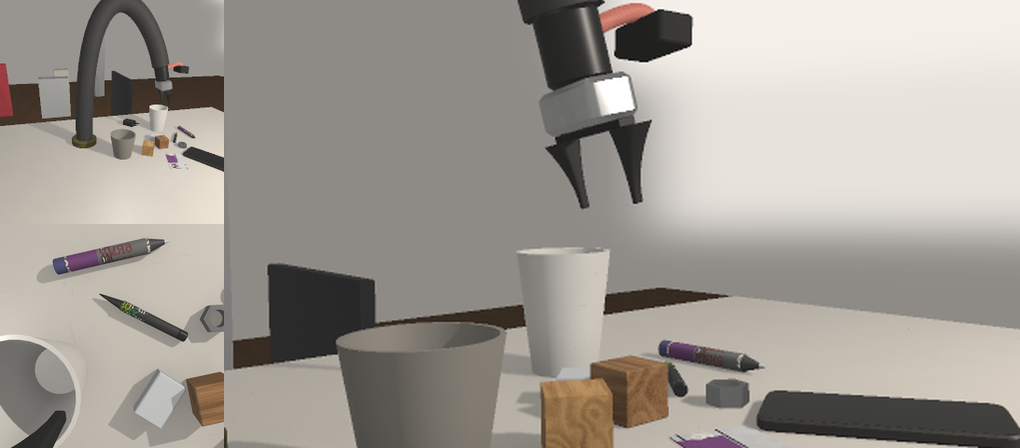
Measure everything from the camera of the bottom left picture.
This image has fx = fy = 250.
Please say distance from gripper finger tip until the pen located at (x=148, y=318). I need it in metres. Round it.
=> 0.13 metres
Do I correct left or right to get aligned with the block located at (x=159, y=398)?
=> right
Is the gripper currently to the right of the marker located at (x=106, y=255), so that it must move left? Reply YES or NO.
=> YES
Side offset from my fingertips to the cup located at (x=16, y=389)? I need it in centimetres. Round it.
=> left by 11 centimetres
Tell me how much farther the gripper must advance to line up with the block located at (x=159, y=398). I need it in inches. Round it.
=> 4 inches
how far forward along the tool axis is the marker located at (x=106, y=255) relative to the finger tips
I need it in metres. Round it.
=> 0.14 metres
